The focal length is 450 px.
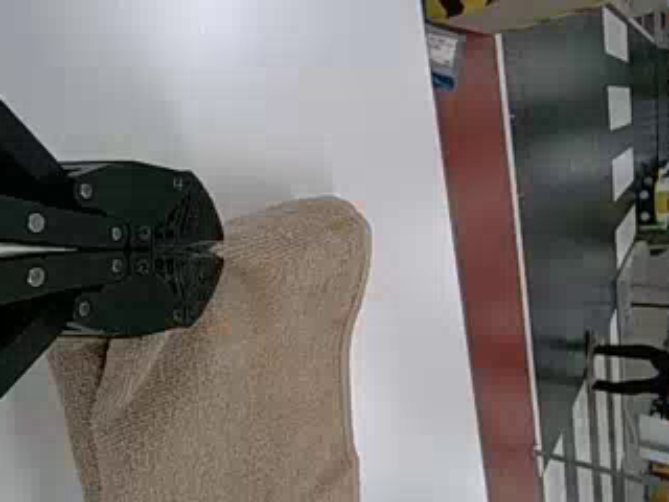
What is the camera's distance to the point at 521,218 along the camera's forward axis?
2.993 m

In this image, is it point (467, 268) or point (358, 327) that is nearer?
point (358, 327)

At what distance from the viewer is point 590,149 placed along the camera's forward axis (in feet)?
15.433

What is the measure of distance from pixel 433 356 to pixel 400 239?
5.26 inches

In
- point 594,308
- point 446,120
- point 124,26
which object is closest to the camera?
point 124,26

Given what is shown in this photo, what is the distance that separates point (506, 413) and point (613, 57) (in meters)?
5.548

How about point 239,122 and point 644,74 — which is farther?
point 644,74

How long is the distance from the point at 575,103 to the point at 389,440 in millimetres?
4749

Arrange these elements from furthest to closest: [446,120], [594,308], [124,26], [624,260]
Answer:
[624,260], [594,308], [446,120], [124,26]

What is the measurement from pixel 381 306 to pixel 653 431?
25.609ft

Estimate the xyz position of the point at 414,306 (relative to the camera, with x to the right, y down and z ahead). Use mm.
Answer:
(79, 54, 435)

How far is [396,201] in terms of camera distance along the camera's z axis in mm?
409

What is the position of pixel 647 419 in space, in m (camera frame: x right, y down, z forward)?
(4.606, 2.489, 6.249)

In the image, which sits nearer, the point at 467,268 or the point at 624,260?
the point at 467,268

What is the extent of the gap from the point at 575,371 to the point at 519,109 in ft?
8.581

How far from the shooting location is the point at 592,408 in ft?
15.247

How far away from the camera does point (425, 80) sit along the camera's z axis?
439 millimetres

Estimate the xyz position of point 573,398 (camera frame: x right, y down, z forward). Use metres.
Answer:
(2.251, 1.389, 4.060)

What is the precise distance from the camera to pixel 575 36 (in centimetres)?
423.1

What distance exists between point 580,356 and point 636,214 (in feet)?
14.893

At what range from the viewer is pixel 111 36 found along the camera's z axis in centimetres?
22.7

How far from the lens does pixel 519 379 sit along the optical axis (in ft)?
9.687

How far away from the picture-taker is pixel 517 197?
2920mm
